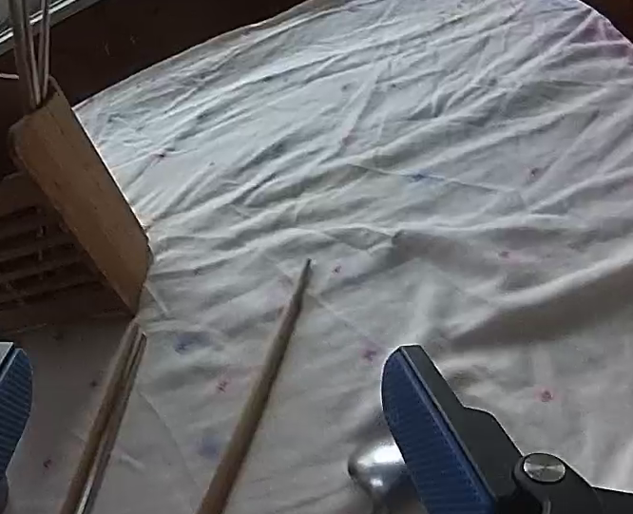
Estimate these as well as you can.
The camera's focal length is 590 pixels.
Operator: Of the two, point (476, 232) and point (216, 295), which is closest to the camera?
Robot: point (476, 232)
Operator: nearer the camera? point (219, 282) or point (72, 29)
Robot: point (219, 282)
Operator: Tell me how far it is between point (72, 29) and point (216, 295). Roughly is fine. Spell it out.
Robot: forty-six inches
Operator: What's the depth of point (609, 144) in this frame? Roughly is fine. Spell it out.
Robot: eleven inches
Operator: Measure point (609, 144) to point (219, 282), straight line. Roughly is fine. Spell it out.
Robot: nine inches
Operator: What depth does the camera see point (136, 198) at? Roughly is fine. Spell it out.
Robot: seventeen inches
